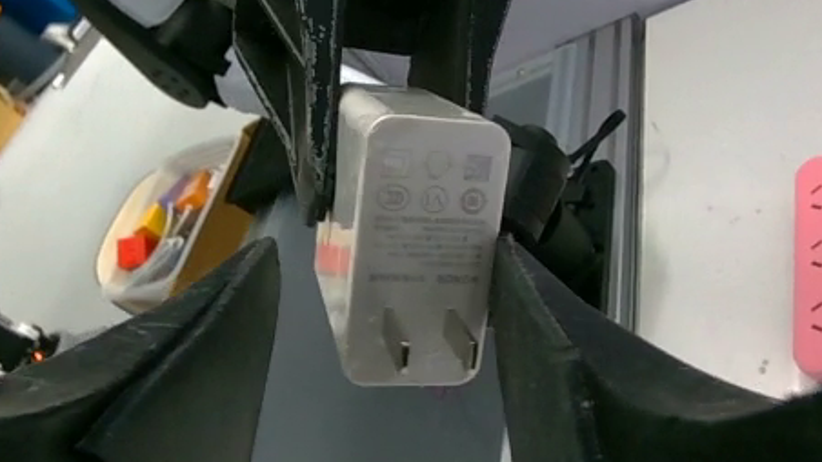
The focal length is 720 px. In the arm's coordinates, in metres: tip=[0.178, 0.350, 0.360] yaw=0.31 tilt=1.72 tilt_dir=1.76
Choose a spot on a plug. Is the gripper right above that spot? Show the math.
Plug: pixel (408, 233)
Where the gripper would land: (383, 250)
Error right in the picture ~ 0.010 m
Error up in the picture ~ -0.005 m, after correcting for the viewing angle (in raw pixels, the point is above the landing spot)
Picture right, in the arm's axes = (cos(yaw), sin(yaw)) = (cos(0.31), sin(0.31)) = (0.952, 0.305)
Picture up, in the arm's axes = (-sin(yaw), cos(yaw)) = (-0.305, 0.952)
Move = error right * picture right + error up * picture up = 0.010 * (0.952, 0.305) + (-0.005) * (-0.305, 0.952) = (0.011, -0.002) m
New position = tip + move = (0.178, 0.350) + (0.011, -0.002) = (0.189, 0.348) m
Distance to move = sqrt(0.011**2 + (-0.002)**2) = 0.011 m
Lined up (within 0.02 m)? 0.011 < 0.02, so yes
